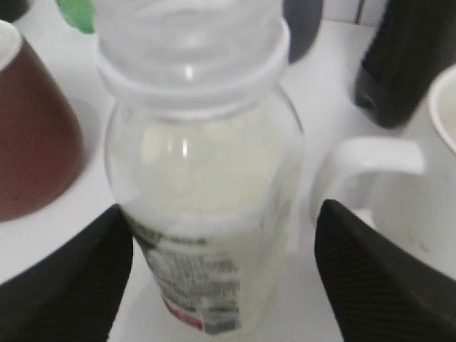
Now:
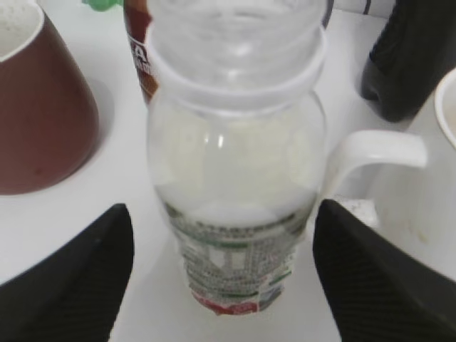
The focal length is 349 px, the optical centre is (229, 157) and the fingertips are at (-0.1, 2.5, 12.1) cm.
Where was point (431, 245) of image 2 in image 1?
[434, 253]
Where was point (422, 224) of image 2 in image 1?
[423, 233]
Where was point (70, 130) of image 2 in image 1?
[51, 153]
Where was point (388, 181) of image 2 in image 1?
[385, 190]
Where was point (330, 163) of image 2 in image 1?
[322, 173]
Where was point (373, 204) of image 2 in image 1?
[371, 214]
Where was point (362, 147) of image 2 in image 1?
[354, 154]
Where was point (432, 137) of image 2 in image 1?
[428, 141]
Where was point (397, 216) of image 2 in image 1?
[397, 226]
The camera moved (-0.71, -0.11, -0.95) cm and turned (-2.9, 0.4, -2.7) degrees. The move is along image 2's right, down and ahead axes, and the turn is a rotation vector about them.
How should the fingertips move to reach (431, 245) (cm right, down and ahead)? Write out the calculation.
Match in image 1: (434, 253)
Lens distortion: small
Without the rotation = (434, 253) rotated by (2.9, -0.4, 2.7) degrees = (424, 243)
Parallax in x = 424 - 431 = -7 px, too small to triangulate
Depth ≈ 13.6 cm
Right of the camera = (x - centre x) · depth / focal length = (431 - 229) · 13.6 / 349 = 7.9 cm
Down from the camera = (y - centre y) · depth / focal length = (245 - 157) · 13.6 / 349 = 3.4 cm
Offset = (right, down, depth) - fingertips = (7.9, 3.4, 13.6) - (-0.1, 2.5, 12.1) = (8.0, 0.9, 1.5) cm
Between the fingers? no
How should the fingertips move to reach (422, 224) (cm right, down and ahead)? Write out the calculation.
Match in image 1: (423, 233)
Lens distortion: small
Without the rotation = (423, 233) rotated by (2.9, -0.4, 2.7) degrees = (415, 223)
Parallax in x = 415 - 422 = -7 px, too small to triangulate
Depth ≈ 13.6 cm
Right of the camera = (x - centre x) · depth / focal length = (422 - 229) · 13.6 / 349 = 7.5 cm
Down from the camera = (y - centre y) · depth / focal length = (224 - 157) · 13.6 / 349 = 2.6 cm
Offset = (right, down, depth) - fingertips = (7.5, 2.6, 13.6) - (-0.1, 2.5, 12.1) = (7.6, 0.1, 1.5) cm
Between the fingers? no
